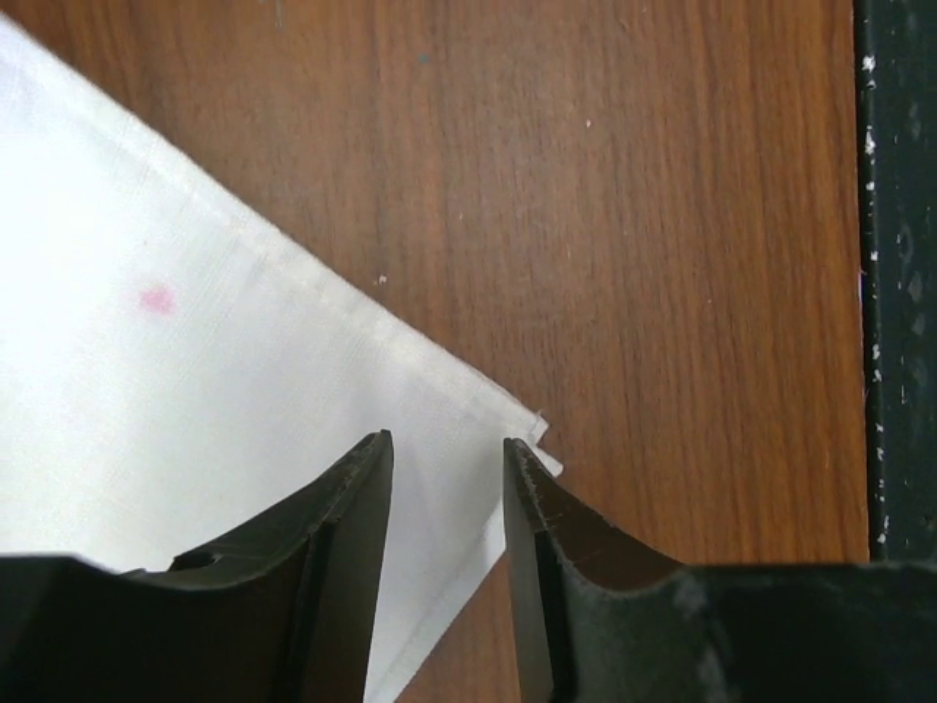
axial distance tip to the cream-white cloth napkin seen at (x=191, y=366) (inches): 1
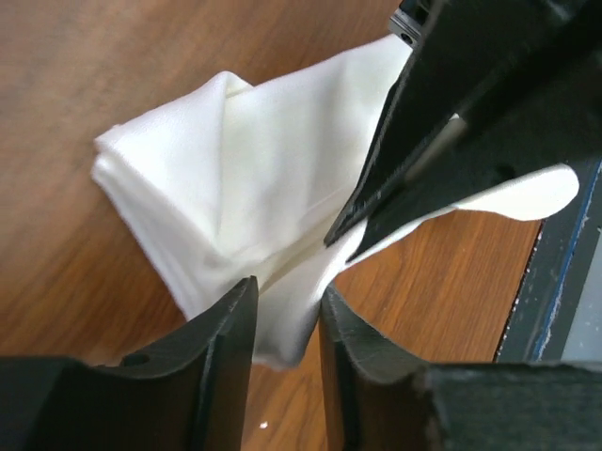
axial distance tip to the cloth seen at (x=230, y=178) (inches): 2
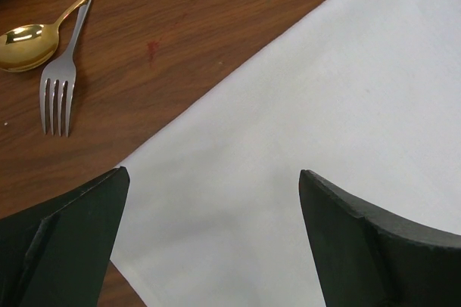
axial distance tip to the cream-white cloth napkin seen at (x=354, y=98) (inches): 5
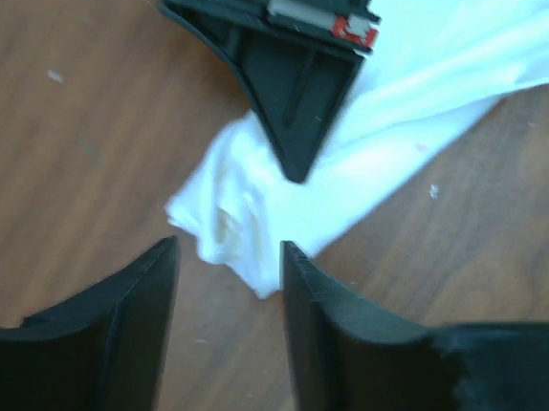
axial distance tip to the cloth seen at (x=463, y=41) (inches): 5
